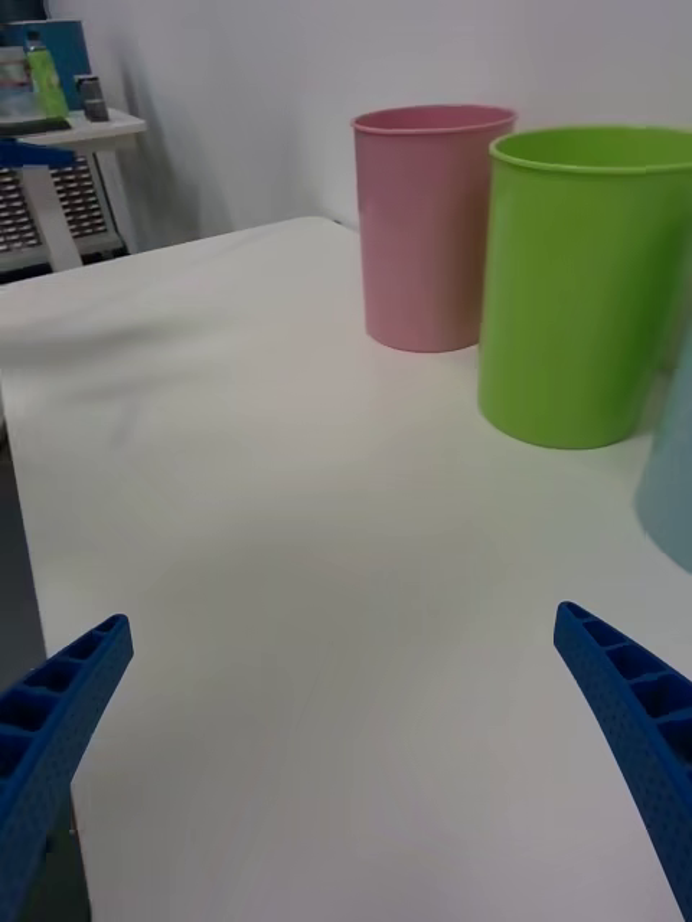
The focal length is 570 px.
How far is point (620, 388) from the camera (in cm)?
45.5
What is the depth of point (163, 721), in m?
0.317
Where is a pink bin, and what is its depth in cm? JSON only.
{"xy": [424, 232], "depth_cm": 55.8}
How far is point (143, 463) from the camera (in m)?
0.507
